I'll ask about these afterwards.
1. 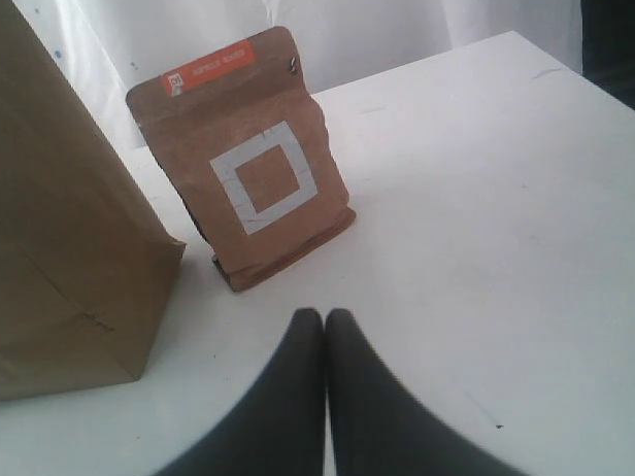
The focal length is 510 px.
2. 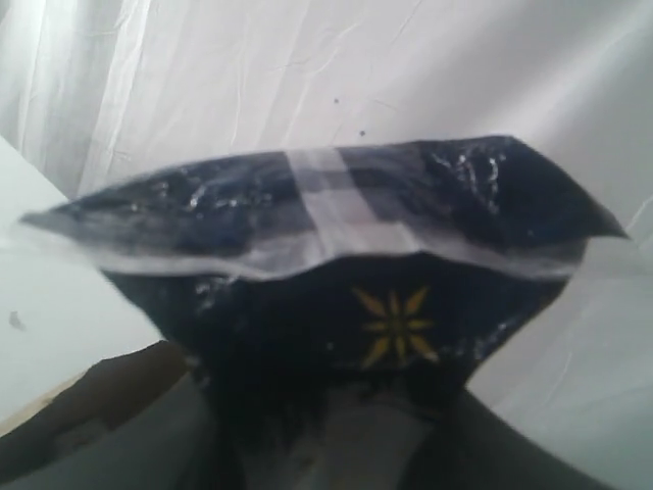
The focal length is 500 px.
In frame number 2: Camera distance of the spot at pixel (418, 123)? 64.8 centimetres
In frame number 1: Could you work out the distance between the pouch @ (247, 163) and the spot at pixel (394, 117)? 28.3 centimetres
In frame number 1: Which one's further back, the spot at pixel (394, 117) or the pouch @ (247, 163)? The spot at pixel (394, 117)
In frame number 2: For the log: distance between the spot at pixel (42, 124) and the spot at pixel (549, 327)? 107.4 centimetres
